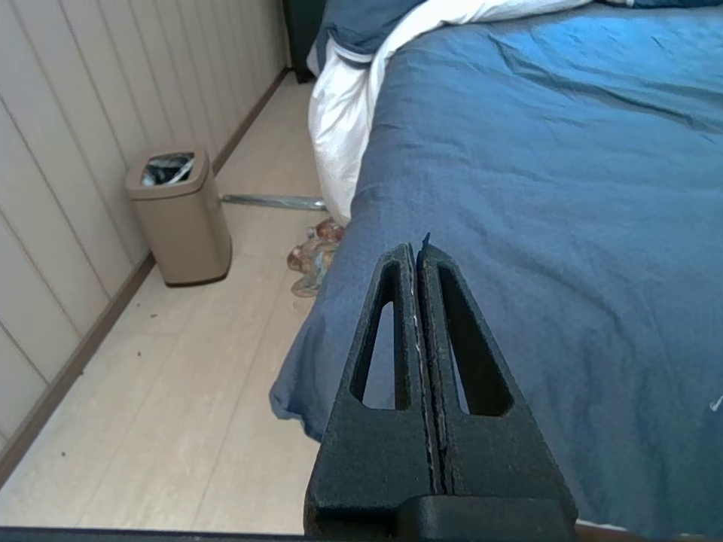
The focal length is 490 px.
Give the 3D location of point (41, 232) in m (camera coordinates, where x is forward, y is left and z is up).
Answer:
(0.835, 0.537, 0.064)

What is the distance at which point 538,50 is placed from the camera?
70.2 cm

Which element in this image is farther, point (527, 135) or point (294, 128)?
point (294, 128)

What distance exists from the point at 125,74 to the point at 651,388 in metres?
1.097

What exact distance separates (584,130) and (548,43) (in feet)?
0.951

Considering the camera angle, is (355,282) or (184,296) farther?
(184,296)

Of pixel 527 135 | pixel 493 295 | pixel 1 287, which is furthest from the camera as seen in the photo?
pixel 1 287

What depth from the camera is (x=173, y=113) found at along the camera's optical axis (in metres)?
1.221

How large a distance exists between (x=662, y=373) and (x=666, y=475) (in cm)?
7.9

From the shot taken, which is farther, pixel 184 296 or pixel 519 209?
pixel 184 296

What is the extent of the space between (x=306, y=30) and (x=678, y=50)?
4.915 ft

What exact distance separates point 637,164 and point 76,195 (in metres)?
0.902

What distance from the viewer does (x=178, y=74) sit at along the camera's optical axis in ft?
4.063

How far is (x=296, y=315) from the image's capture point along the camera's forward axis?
1.015 m

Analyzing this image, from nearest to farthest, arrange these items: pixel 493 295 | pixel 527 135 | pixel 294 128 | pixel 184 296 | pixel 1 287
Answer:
1. pixel 493 295
2. pixel 527 135
3. pixel 1 287
4. pixel 184 296
5. pixel 294 128

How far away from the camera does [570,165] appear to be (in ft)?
1.507

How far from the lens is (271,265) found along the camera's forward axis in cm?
113.2

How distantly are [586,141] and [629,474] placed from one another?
0.314 m

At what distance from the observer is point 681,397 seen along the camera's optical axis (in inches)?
13.09

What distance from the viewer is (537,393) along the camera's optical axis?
1.143 feet

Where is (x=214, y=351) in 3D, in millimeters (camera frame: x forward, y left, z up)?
(941, 280, -153)

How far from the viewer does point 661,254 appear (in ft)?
1.204

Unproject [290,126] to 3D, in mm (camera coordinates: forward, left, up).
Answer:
(1639, 234, 478)
